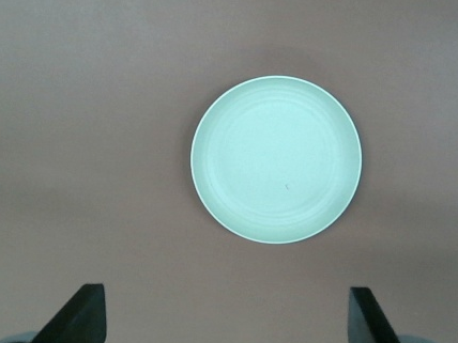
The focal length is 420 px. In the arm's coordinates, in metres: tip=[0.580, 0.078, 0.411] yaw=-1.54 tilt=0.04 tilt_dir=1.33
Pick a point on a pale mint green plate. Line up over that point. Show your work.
Pale mint green plate: pixel (275, 147)
Where the gripper would land: (258, 157)
Offset right in the image ~ 0.024 m
Offset up in the image ~ 0.012 m
Image right, in the arm's axes = (cos(yaw), sin(yaw)) = (cos(-1.54), sin(-1.54)) = (0.031, -1.000)
Image up, in the arm's axes = (-sin(yaw), cos(yaw)) = (1.000, 0.031)
Move = offset right * image right + offset up * image up = 0.024 * (0.031, -1.000) + 0.012 * (1.000, 0.031) = (0.013, -0.024) m
New position = tip + move = (0.580, 0.078) + (0.013, -0.024) = (0.593, 0.054) m
Length of the move = sqrt(0.013**2 + (-0.024)**2) = 0.027 m
Lined up before moving (within 0.02 m)? 0.027 >= 0.02, so no
